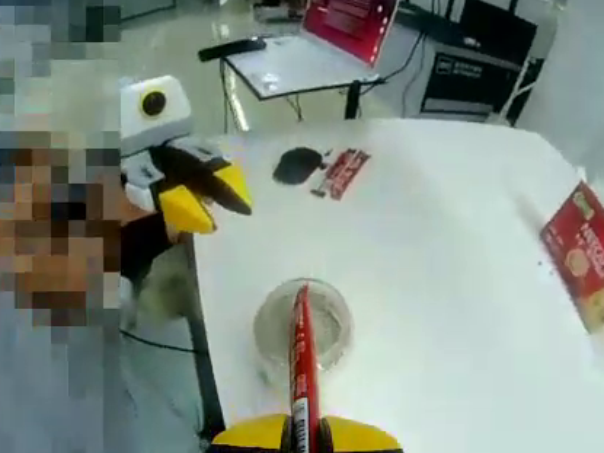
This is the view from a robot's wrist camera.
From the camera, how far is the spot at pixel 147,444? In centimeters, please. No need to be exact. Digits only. 33
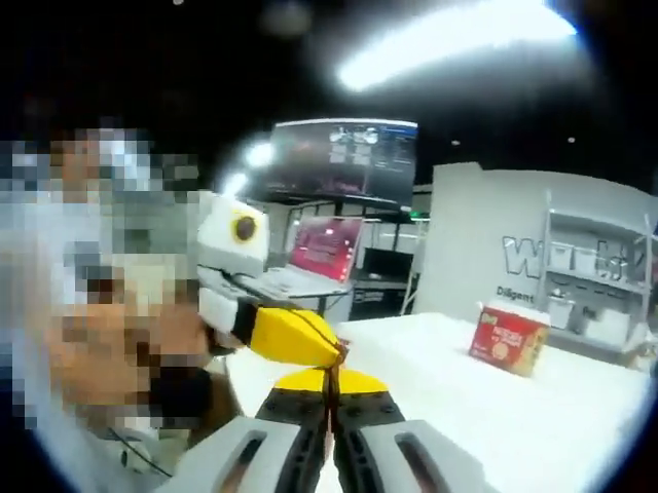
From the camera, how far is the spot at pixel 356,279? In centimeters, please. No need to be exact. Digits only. 238
